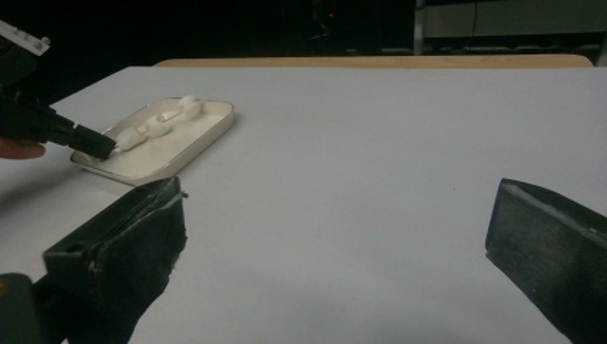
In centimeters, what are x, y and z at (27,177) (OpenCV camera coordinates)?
(-32.5, 0.6, 36.5)

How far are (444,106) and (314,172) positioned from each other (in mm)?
156

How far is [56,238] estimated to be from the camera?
265 mm

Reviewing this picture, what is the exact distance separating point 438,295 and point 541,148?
0.527 ft

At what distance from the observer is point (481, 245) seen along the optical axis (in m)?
0.187

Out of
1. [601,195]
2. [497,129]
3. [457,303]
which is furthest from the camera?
[497,129]

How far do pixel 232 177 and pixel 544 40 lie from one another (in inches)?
63.81

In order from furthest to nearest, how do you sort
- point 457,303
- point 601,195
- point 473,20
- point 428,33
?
point 428,33 > point 473,20 > point 601,195 > point 457,303

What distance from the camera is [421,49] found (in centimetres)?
161.7

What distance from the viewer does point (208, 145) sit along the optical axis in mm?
336

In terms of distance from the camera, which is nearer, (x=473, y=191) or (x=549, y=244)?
(x=549, y=244)

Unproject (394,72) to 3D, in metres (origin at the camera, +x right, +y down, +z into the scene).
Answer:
(0.119, -0.129, 0.404)

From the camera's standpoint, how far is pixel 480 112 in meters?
0.296

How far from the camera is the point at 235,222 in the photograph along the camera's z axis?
24.2 cm

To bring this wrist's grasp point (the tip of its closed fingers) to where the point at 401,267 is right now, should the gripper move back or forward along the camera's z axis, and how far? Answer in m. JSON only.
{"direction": "forward", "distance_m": 0.074}

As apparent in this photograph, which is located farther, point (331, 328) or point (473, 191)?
point (473, 191)

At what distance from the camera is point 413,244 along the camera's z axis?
0.647 ft

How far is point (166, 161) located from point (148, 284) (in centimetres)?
28.5

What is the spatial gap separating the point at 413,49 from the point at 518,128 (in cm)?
155.4

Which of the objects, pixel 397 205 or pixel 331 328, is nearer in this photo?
pixel 331 328

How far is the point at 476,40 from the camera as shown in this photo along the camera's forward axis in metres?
1.462

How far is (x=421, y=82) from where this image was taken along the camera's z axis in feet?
1.207

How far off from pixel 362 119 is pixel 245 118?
0.143 m

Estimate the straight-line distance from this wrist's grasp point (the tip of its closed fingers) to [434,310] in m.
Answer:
0.104

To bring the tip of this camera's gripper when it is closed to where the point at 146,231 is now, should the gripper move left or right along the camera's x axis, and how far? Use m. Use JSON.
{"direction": "left", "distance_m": 0.043}

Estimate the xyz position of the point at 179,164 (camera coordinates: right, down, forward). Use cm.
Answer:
(-12.1, -0.7, 30.5)

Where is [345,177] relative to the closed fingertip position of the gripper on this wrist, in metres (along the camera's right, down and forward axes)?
(0.027, -0.002, 0.147)
